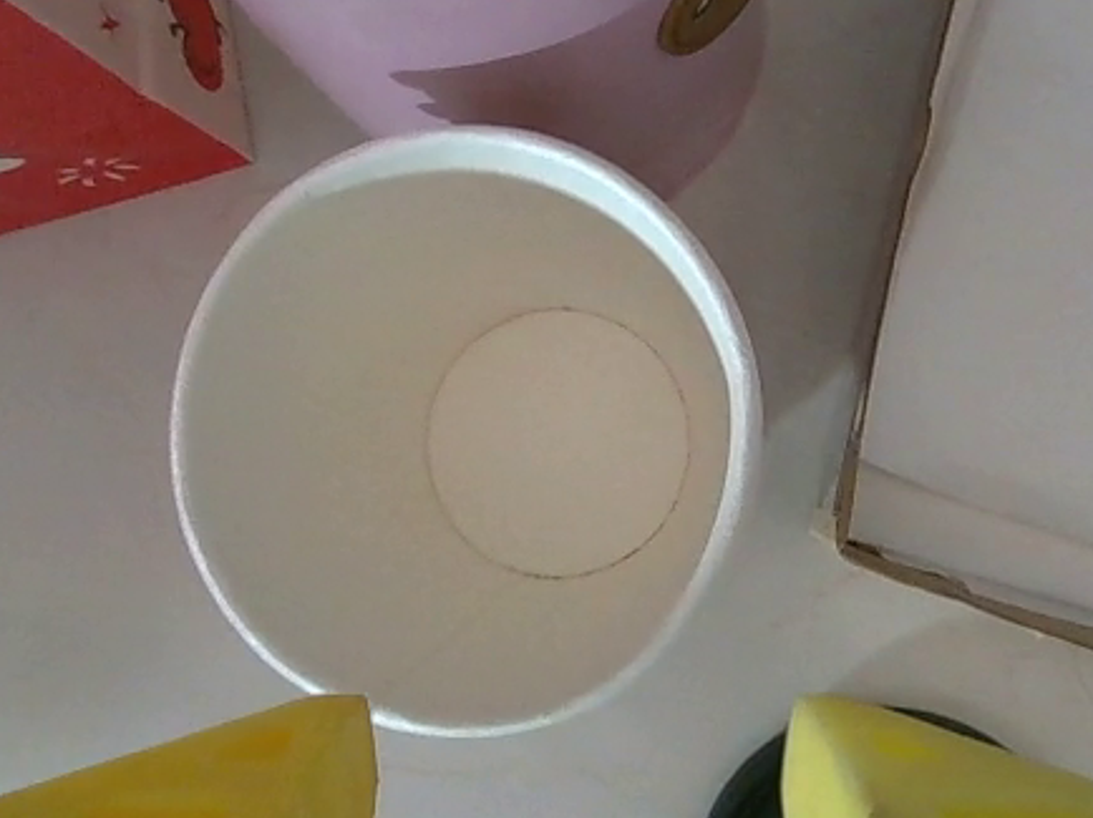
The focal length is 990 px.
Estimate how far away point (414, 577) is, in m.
0.192
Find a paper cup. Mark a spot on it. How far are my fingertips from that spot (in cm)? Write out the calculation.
Where the fingertips would meet: pixel (581, 743), depth ≈ 9.4 cm
Paper cup: pixel (467, 403), depth ≈ 25.0 cm
Forward = object depth − fingertip depth = 25.0 − 9.4 = 15.6 cm
Right of the fingertips ≈ -2.6 cm
Down from the fingertips ≈ -3.0 cm
Distance = √(forward² + right² + down²) = √(15.6² + (-2.6)² + (-3.0)²) = 16.1 cm
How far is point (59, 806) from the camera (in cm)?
7.0
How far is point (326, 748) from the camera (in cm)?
7.9
